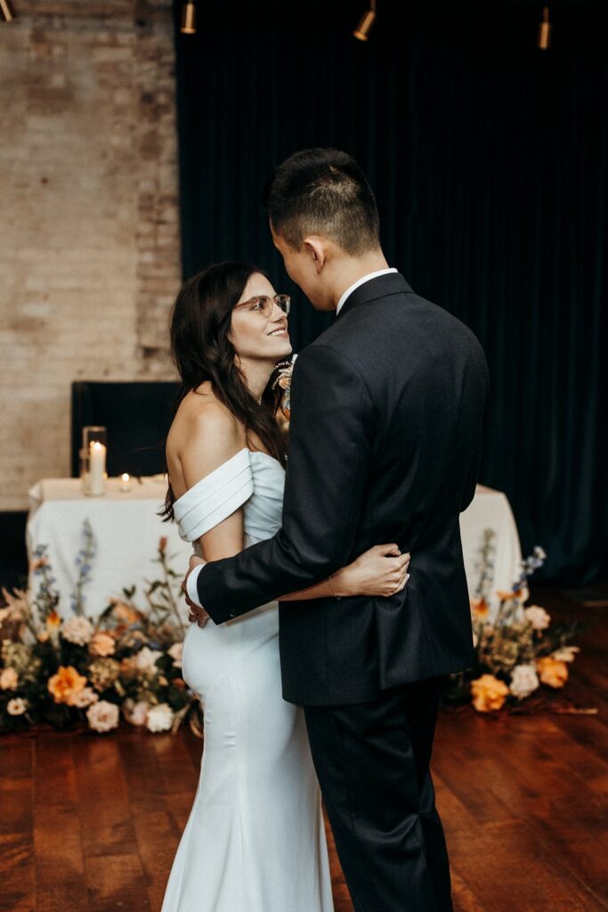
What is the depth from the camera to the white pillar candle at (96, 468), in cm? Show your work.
Opposite edges: (97, 441), (97, 495)
Real size across the line of sight ≈ 21.3 cm
Size in the image = 495 - 441 = 54 px
Focal length ≈ 1100 px
Depth = focal length · real size / size in the image = 1100 · 21.3 / 54 = 433.9 cm
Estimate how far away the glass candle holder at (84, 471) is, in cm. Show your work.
Opposite edges: (84, 448), (84, 494)
Real size across the line of sight ≈ 18.4 cm
Size in the image = 494 - 448 = 46 px
Depth = focal length · real size / size in the image = 1100 · 18.4 / 46 = 440.0 cm
